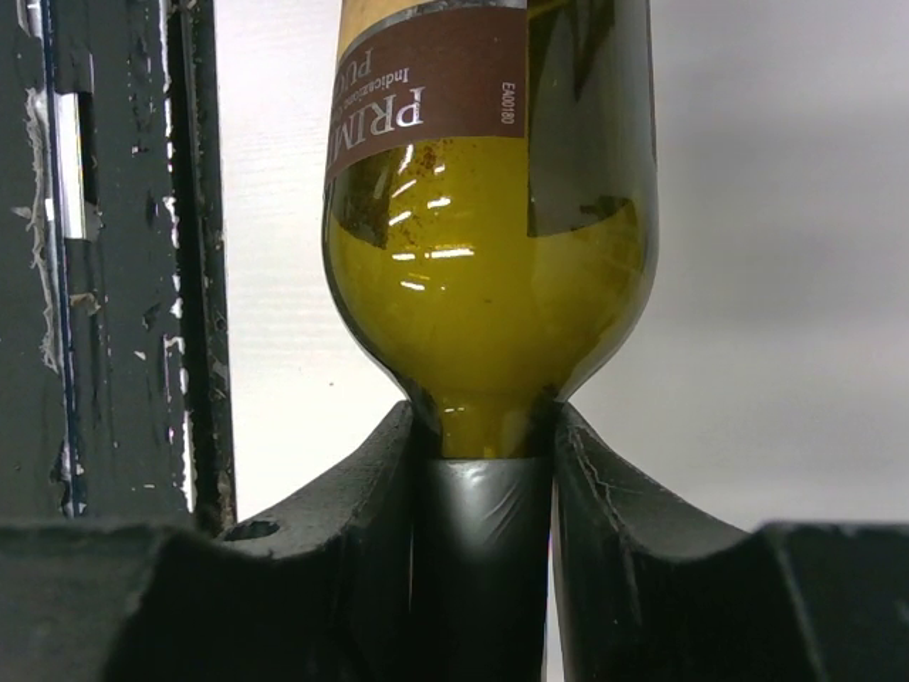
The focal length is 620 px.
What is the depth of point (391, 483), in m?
0.093
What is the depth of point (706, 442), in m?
0.256
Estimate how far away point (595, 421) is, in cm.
26.2
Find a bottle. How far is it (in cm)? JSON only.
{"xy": [489, 176], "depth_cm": 10.7}
